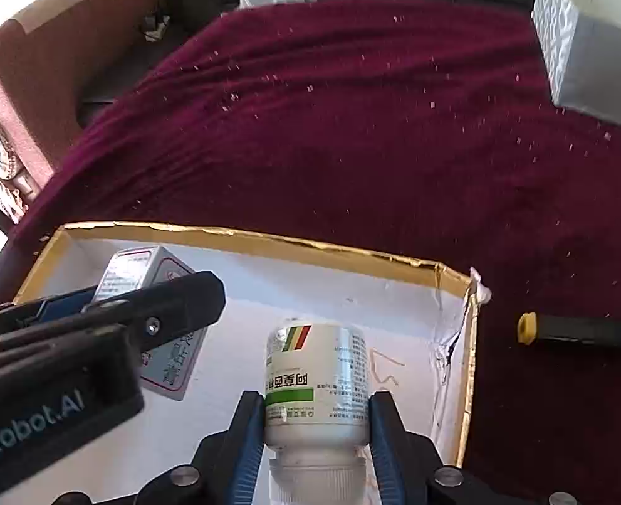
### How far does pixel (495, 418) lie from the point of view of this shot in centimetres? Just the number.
13.7

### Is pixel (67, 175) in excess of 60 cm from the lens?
no

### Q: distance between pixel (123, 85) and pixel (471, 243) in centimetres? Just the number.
120.6

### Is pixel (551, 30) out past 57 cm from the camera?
no

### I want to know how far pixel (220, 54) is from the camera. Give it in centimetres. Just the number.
38.8

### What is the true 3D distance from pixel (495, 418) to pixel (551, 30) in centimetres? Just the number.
32.5

